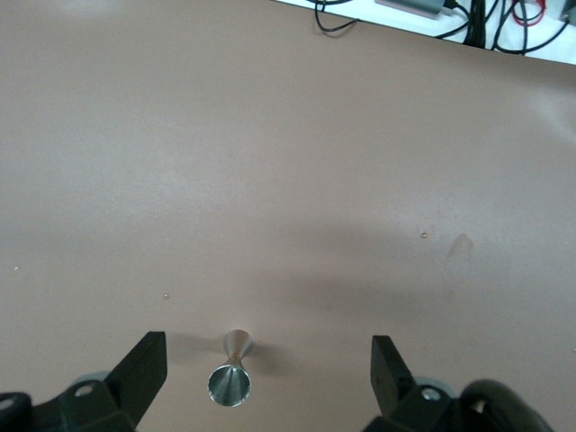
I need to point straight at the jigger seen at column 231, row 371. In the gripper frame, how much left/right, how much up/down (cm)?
5.8 to the left and 13.2 down
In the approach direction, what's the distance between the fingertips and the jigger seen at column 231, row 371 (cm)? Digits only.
22.4
